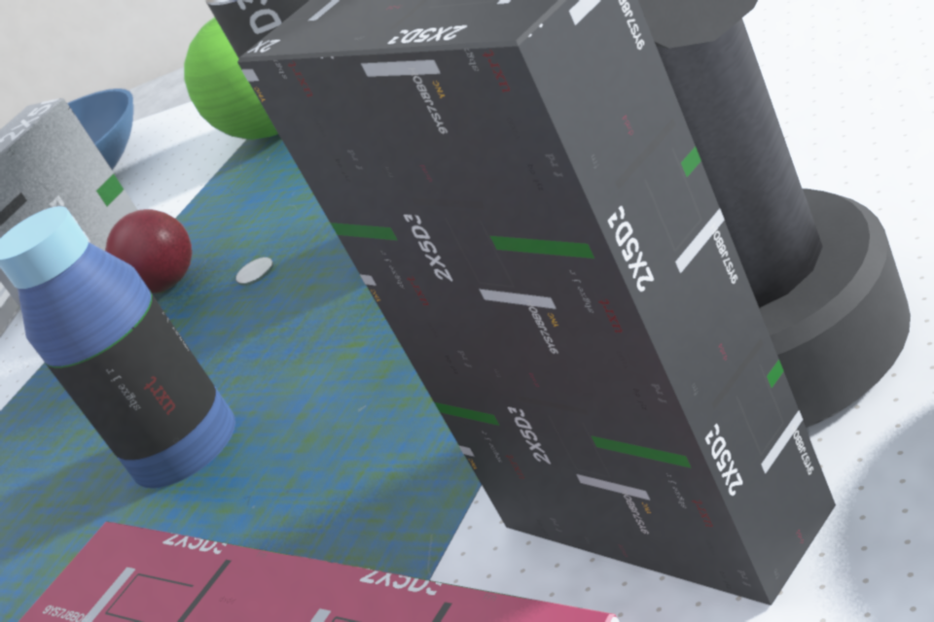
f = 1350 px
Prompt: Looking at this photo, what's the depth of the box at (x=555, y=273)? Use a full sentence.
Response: The distance from the camera to the box at (x=555, y=273) comes out to 300 mm.

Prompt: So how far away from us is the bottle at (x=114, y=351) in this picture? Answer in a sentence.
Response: The range from the camera to the bottle at (x=114, y=351) is 475 mm.

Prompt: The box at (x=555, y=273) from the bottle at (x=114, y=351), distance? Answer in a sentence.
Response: The direct distance between the box at (x=555, y=273) and the bottle at (x=114, y=351) works out to 227 mm.

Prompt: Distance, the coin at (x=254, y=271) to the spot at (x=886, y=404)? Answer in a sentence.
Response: Going straight from the coin at (x=254, y=271) to the spot at (x=886, y=404) covers 322 mm.

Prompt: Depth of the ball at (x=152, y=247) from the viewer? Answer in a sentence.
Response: In camera coordinates, the ball at (x=152, y=247) has a depth of 619 mm.

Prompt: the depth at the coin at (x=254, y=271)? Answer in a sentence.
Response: The coin at (x=254, y=271) has a depth from the camera of 615 mm.

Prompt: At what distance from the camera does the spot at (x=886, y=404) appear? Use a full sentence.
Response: The distance from the camera to the spot at (x=886, y=404) comes out to 379 mm.

